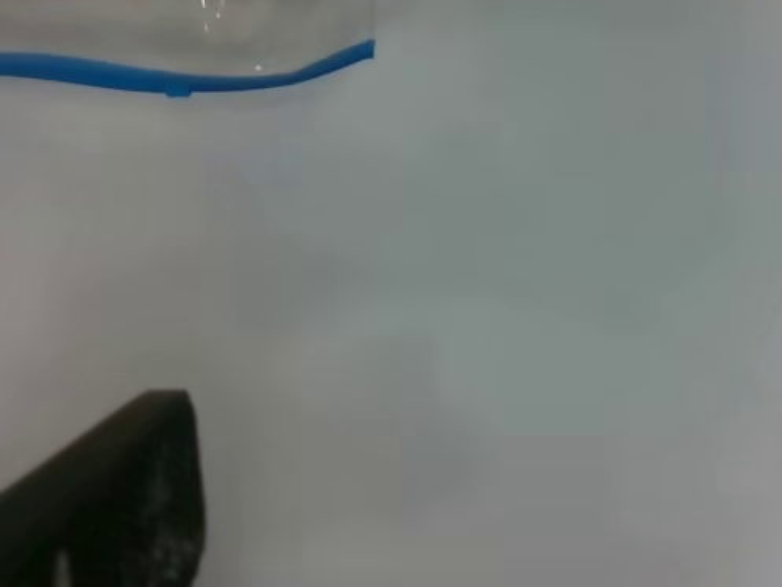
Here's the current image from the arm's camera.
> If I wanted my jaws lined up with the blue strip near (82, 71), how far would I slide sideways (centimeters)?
19.5 cm to the left.
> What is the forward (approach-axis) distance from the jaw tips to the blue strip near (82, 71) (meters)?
Roughly 0.333 m.
